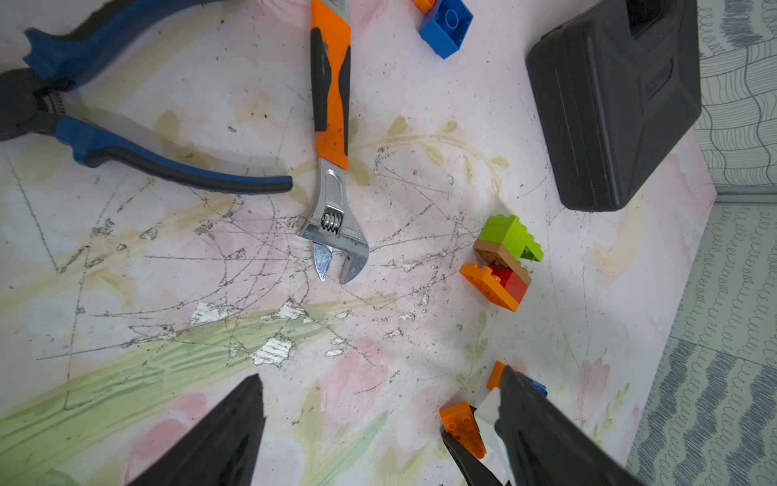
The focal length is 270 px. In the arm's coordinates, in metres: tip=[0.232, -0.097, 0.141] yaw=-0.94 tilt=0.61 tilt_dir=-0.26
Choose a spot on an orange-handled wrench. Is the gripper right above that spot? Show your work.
Orange-handled wrench: pixel (332, 126)
Where the gripper would land: (301, 292)
Error right in the image ≈ 0.021 m
Error up in the image ≈ 0.112 m
Image right, in the arm's axes = (cos(yaw), sin(yaw)) = (cos(-0.94), sin(-0.94)) = (0.590, -0.808)
Image up, in the arm's axes = (-sin(yaw), cos(yaw)) = (0.808, 0.590)
Move = error right * image right + error up * image up = 0.021 * (0.590, -0.808) + 0.112 * (0.808, 0.590) = (0.103, 0.049) m
Goal = tip + move = (0.232, -0.097) + (0.103, 0.049) = (0.335, -0.048) m
Distance to move = sqrt(0.103^2 + 0.049^2) = 0.114 m
Lined up (within 0.02 m)? 0.114 >= 0.02, so no
